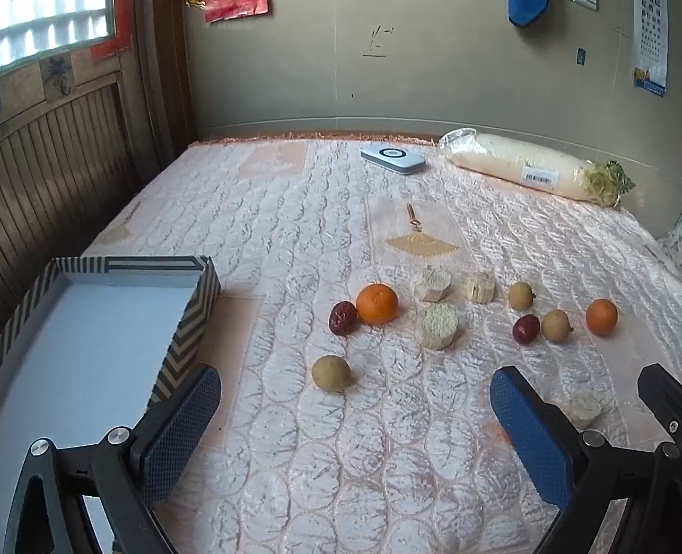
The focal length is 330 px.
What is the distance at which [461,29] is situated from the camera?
0.57 m

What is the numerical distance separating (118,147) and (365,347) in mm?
636

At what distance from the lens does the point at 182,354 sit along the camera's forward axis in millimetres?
205

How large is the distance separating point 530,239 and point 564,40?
0.70 metres

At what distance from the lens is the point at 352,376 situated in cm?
21.8

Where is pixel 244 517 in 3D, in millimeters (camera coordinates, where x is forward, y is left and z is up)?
(144, 57, -137)

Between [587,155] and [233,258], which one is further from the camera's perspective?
[587,155]

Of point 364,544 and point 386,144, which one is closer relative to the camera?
point 364,544

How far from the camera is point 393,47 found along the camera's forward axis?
620mm

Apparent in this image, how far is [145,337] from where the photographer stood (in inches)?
9.35

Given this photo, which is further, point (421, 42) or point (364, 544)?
point (421, 42)

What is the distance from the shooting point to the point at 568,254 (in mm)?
319

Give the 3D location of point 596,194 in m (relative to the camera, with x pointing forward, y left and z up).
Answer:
(0.388, -0.399, 0.132)

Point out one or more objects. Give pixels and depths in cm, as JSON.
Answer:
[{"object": "brown longan", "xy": [331, 373], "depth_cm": 20.1}, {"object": "striped box", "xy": [190, 316], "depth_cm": 21.8}, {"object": "red date", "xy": [342, 317], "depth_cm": 24.0}]

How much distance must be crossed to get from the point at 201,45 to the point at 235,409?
32.47 inches

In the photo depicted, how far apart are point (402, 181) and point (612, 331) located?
333 millimetres

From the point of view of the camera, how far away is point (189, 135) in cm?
72.9

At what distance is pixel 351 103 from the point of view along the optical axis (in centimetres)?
71.9
